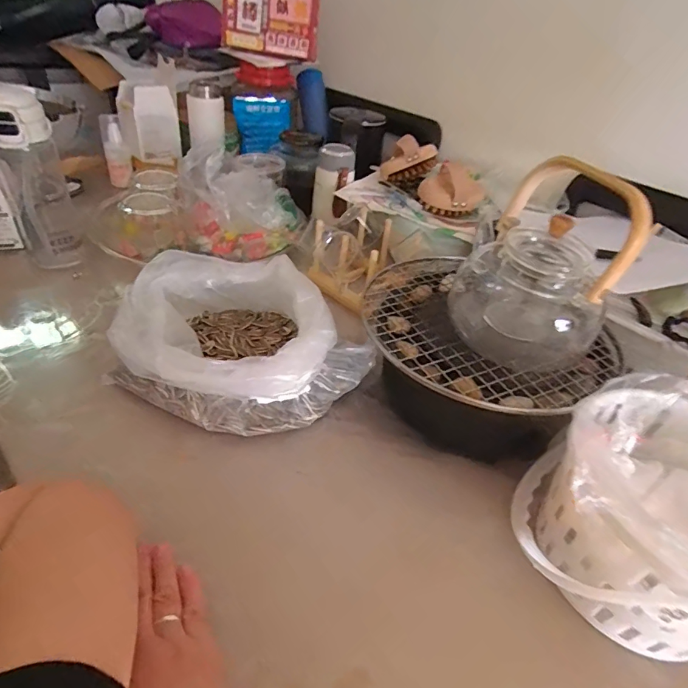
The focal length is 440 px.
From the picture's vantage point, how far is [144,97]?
2.879 feet

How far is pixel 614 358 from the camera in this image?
1.520 ft

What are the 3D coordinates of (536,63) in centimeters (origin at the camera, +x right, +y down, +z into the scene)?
(59.5, -86.7, 136.9)

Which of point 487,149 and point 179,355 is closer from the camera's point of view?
point 179,355

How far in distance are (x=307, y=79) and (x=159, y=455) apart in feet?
3.288

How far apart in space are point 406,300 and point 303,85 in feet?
2.732

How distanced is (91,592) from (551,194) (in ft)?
2.806

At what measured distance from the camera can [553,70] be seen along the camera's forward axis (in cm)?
135.6

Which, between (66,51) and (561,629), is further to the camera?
(66,51)

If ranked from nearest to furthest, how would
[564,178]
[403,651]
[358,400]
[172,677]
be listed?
1. [172,677]
2. [403,651]
3. [358,400]
4. [564,178]

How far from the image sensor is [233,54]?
1.008 m

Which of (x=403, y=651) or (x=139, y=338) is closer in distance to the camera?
(x=403, y=651)

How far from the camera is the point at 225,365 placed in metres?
0.386

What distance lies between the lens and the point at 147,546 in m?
0.338

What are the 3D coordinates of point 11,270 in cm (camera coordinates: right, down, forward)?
(-52.5, -11.6, 69.9)

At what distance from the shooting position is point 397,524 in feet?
1.267

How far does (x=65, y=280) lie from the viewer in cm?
69.5

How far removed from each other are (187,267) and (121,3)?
4.372 ft

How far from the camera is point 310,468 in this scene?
0.414 meters

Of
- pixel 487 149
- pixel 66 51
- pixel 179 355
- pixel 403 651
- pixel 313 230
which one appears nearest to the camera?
pixel 403 651

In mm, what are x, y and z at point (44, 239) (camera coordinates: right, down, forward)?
(-428, -149, 633)

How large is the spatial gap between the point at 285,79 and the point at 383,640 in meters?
1.129

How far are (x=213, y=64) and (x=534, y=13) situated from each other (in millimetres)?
916
